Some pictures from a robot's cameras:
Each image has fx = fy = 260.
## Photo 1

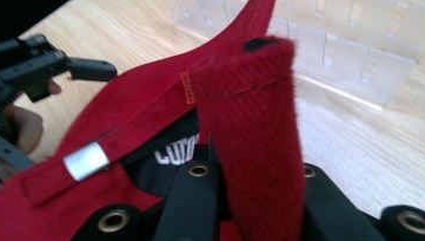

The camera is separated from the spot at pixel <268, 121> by 2 in.
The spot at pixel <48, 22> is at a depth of 18 in.
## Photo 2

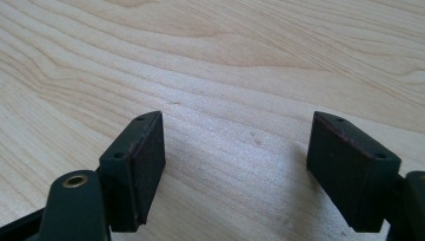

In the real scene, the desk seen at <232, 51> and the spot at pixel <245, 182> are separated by 3 in, point to point.
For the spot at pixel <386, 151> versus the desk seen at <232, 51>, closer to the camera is the spot at pixel <386, 151>.
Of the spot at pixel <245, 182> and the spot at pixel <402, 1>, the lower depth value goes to the spot at pixel <245, 182>.
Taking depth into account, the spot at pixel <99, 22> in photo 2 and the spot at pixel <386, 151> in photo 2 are 6 in apart.
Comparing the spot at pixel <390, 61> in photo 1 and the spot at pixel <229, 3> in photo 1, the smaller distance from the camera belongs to the spot at pixel <390, 61> in photo 1.
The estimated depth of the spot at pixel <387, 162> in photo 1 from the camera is 9 in.
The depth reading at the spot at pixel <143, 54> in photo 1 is 14 in.
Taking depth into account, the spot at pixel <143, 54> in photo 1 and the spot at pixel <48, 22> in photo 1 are 9 in apart.
